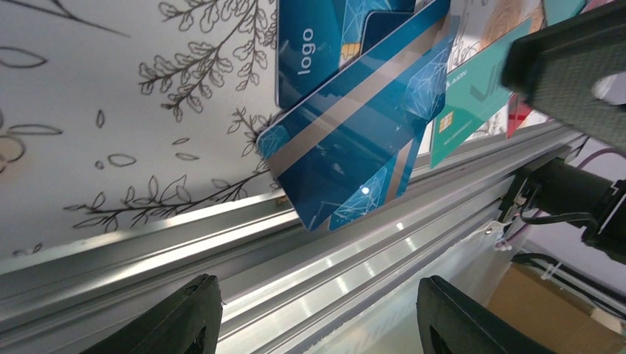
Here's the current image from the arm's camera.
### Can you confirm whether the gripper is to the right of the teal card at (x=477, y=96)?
nope

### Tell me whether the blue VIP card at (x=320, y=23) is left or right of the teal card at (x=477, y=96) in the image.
left

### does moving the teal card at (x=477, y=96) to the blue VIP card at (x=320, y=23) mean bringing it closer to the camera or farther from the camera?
closer

